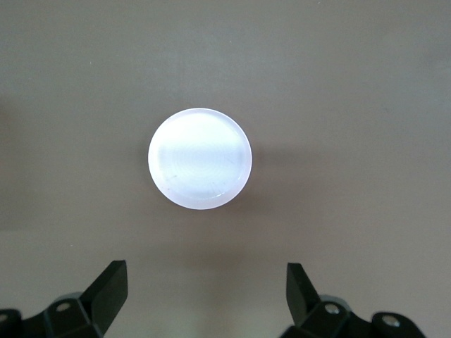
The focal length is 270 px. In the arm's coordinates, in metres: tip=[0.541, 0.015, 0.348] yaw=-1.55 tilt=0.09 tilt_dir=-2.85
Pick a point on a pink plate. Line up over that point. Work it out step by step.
Pink plate: pixel (200, 158)
Going straight down, the gripper lands at: (214, 163)
Offset right in the picture ≈ -0.026 m
Offset up in the picture ≈ 0.011 m
Picture right, in the arm's axes = (cos(yaw), sin(yaw)) = (cos(-1.55), sin(-1.55)) = (0.021, -1.000)
Picture up, in the arm's axes = (-sin(yaw), cos(yaw)) = (1.000, 0.021)
Move = offset right * picture right + offset up * picture up = -0.026 * (0.021, -1.000) + 0.011 * (1.000, 0.021) = (0.010, 0.026) m
New position = tip + move = (0.541, 0.015) + (0.010, 0.026) = (0.551, 0.041) m
Length of the move = sqrt(0.010^2 + 0.026^2) = 0.028 m
Lined up already (within 0.02 m)? 0.028 >= 0.02, so no
